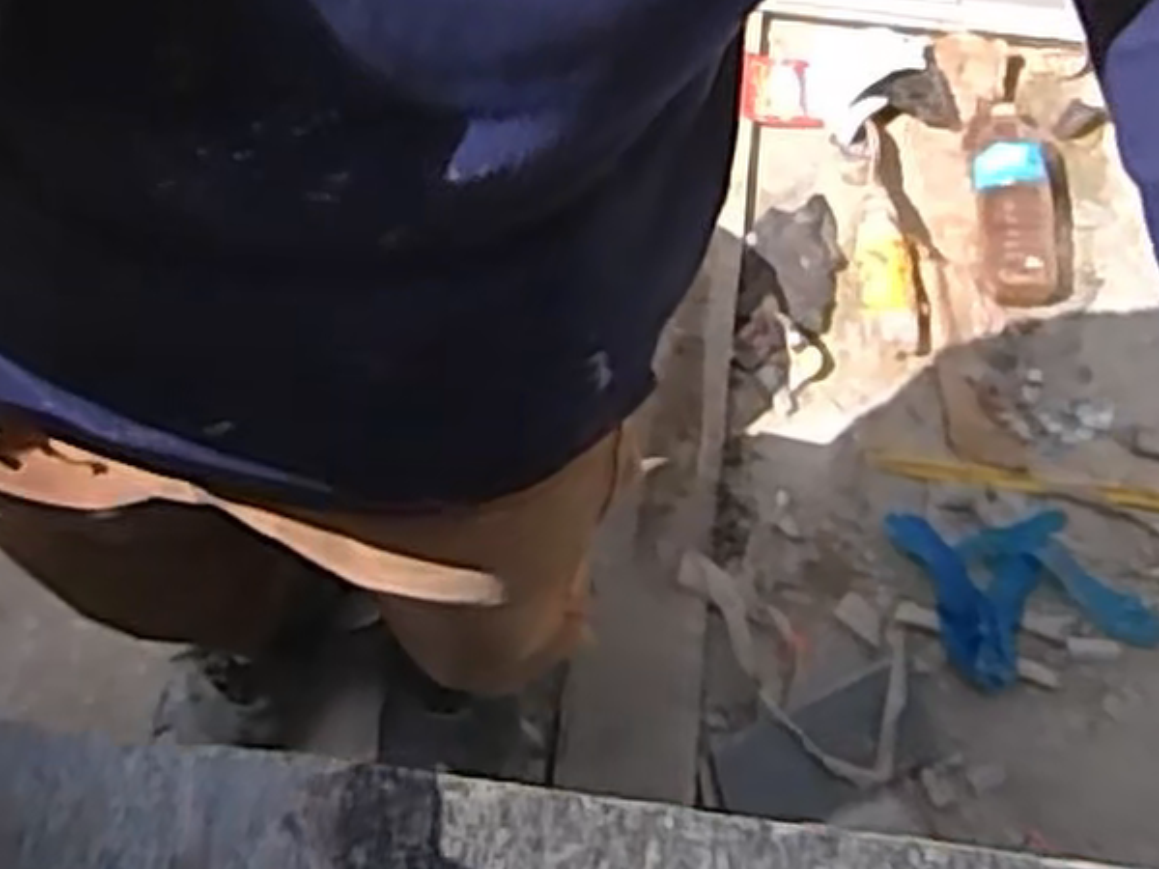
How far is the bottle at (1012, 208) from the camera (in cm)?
168.9
